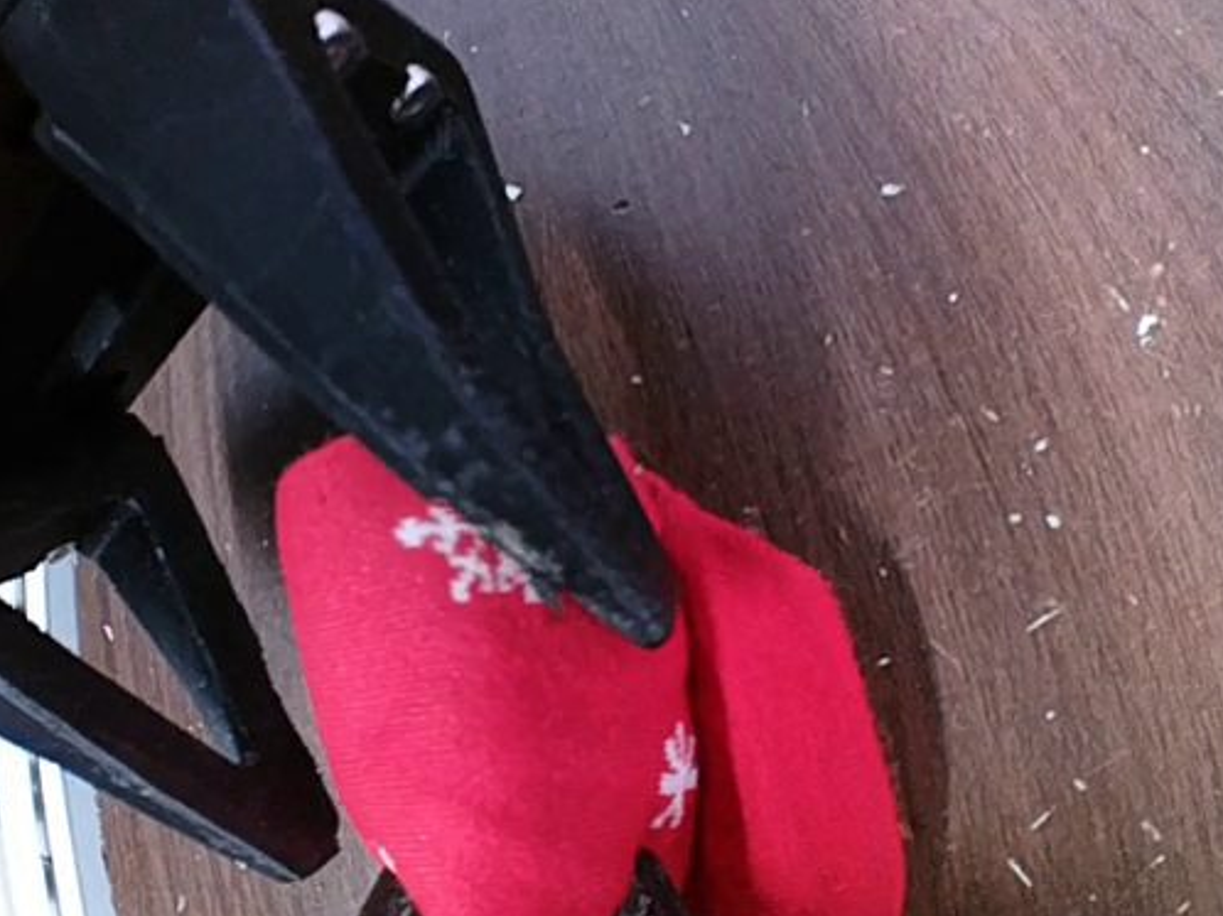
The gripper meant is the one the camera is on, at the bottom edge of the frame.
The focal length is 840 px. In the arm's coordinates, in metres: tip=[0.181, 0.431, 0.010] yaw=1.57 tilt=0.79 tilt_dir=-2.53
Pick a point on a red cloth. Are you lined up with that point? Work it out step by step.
Red cloth: at (512, 747)
Spot straight below the gripper: (581, 864)
Gap right in the image ≈ 0.011 m (measured parallel to the ground, though from here the point appears left of the landing spot)
Gap up in the image ≈ 0.022 m
Image right, in the arm's axes = (cos(yaw), sin(yaw)) = (cos(1.57), sin(1.57)) = (0.001, 1.000)
Image up, in the arm's axes = (-sin(yaw), cos(yaw)) = (-1.000, 0.001)
Move = gap right × image right + gap up × image up = 0.011 × (0.001, 1.000) + 0.022 × (-1.000, 0.001) = (-0.022, 0.011) m
New position = tip + move = (0.181, 0.431) + (-0.022, 0.011) = (0.159, 0.442) m
Distance to move = √((-0.022)² + 0.011²) = 0.025 m
Lined up (within 0.02 m)? 0.025 ≥ 0.02, so no
